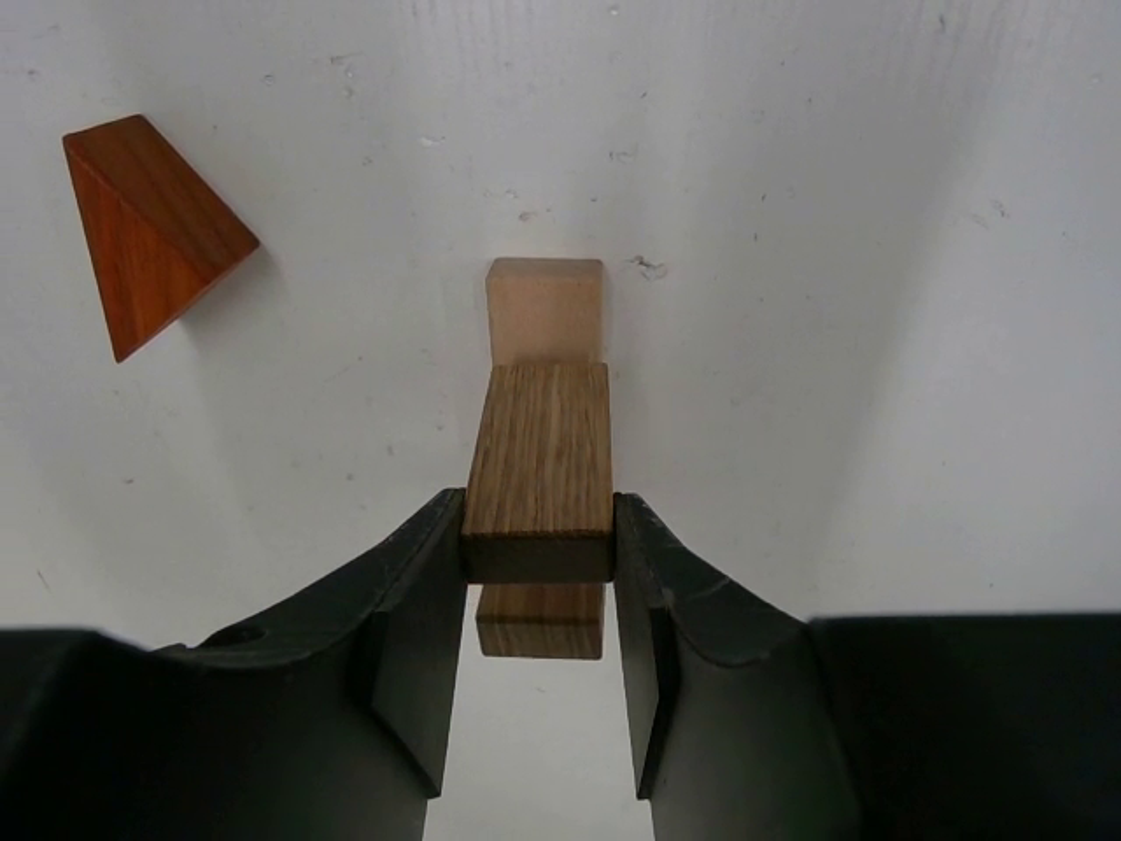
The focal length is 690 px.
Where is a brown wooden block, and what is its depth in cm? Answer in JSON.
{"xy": [528, 621], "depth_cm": 15.1}
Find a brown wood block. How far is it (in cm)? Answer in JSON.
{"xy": [165, 237], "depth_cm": 16.2}
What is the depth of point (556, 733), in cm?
31.3
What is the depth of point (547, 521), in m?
0.13
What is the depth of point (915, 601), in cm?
24.7
